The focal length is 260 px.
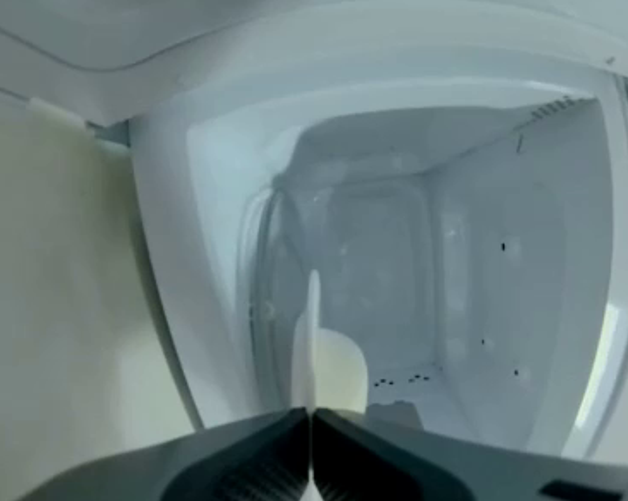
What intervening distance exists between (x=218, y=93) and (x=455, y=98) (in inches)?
3.57

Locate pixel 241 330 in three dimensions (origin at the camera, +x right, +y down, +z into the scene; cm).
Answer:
(-3.3, 3.6, 11.1)

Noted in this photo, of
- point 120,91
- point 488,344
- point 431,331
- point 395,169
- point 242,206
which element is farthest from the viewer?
point 431,331

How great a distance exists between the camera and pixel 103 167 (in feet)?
0.319

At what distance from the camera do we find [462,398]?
253 mm

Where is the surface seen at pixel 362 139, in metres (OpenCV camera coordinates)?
(0.040, -0.093, 0.209)

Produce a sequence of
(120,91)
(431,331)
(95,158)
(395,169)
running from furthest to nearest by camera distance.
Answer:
(431,331)
(395,169)
(95,158)
(120,91)

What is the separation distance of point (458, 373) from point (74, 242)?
0.365m

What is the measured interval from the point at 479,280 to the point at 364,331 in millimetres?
165

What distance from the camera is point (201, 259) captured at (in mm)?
97

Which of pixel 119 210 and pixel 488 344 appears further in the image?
pixel 488 344

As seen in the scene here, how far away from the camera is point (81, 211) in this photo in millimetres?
85

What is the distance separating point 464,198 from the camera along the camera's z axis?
9.80 inches

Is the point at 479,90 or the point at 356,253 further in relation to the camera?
the point at 356,253

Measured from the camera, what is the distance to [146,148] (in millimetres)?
86

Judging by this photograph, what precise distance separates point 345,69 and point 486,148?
181 millimetres

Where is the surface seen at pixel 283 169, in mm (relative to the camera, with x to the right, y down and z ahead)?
(-23, -64, 200)

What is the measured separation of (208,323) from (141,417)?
61 mm

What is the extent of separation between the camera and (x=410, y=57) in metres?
0.073

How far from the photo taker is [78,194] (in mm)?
84

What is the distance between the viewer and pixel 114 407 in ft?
0.266

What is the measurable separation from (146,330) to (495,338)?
0.278 meters

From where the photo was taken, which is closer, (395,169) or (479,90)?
(479,90)
